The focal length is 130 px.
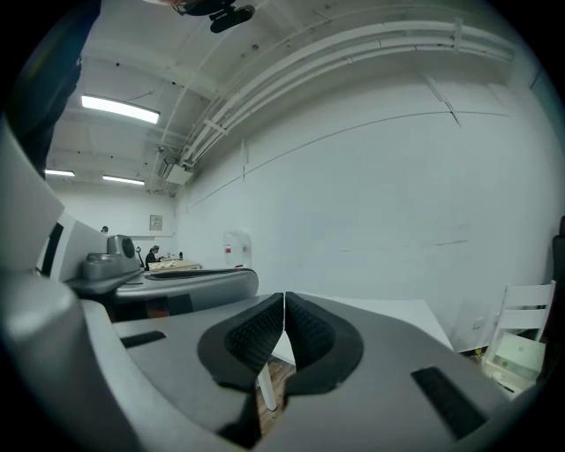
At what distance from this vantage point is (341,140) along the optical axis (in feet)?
3.41

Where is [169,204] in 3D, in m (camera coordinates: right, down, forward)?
(-4.341, -0.805, 4.171)

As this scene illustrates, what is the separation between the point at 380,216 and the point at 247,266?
154.6 centimetres

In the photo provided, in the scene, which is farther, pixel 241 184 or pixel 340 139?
pixel 241 184

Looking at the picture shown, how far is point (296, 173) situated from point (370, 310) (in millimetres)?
1281

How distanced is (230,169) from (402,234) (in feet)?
7.71

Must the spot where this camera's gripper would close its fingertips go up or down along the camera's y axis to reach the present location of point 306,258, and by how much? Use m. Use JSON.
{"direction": "down", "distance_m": 0.250}

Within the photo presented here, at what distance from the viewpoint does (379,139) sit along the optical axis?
0.85 m

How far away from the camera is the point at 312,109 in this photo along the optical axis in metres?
1.21

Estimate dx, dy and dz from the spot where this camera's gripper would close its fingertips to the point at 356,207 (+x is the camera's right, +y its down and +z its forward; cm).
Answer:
(58.6, -19.9, 86.7)

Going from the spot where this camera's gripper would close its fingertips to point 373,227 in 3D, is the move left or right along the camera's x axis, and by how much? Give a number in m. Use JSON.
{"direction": "right", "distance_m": 0.690}

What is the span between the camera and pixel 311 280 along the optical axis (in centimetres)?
116.2

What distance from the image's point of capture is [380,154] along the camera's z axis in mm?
853

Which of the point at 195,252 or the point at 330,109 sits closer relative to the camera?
the point at 330,109

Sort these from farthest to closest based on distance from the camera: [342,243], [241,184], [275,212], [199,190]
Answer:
[199,190], [241,184], [275,212], [342,243]

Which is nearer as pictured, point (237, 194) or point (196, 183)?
point (237, 194)

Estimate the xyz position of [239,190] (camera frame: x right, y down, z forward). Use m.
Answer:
(-0.624, -0.509, 1.849)

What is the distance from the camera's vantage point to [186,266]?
232.8 centimetres

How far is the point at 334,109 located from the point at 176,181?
3.76m

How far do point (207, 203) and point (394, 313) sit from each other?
118.10 inches

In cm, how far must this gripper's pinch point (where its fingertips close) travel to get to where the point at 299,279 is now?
122.8

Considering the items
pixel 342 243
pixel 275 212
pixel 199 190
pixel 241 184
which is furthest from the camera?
pixel 199 190

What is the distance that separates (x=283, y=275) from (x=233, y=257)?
2.144 ft

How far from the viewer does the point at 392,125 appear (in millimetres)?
768

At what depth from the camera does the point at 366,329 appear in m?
0.05

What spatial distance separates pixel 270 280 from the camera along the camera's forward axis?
4.733ft

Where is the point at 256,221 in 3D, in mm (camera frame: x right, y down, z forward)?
(-322, -52, 1611)
